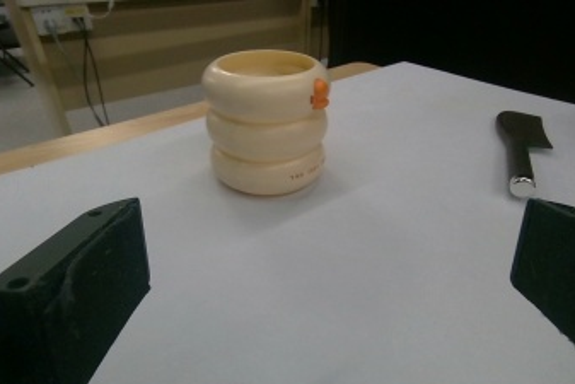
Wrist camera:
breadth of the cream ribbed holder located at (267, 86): 97 mm
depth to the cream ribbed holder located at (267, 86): 262 mm
